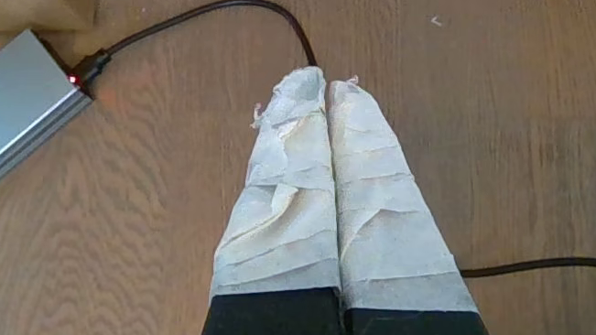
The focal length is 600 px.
**Question:** Estimate depth: the surface at x=179, y=40.
**Answer:** 72.2 cm

**Question:** Estimate depth: the surface at x=236, y=130.
**Answer:** 70.3 cm

**Question:** Estimate depth: the surface at x=494, y=81.
**Answer:** 70.5 cm

**Question:** Estimate depth: the surface at x=223, y=7.
**Answer:** 72.7 cm

**Question:** Estimate depth: the surface at x=486, y=70.
**Answer:** 70.8 cm

**Question:** Estimate depth: the surface at x=125, y=278.
**Answer:** 68.0 cm

**Question:** What depth does the camera see the surface at x=5, y=26 at?
**Answer:** 68.8 cm

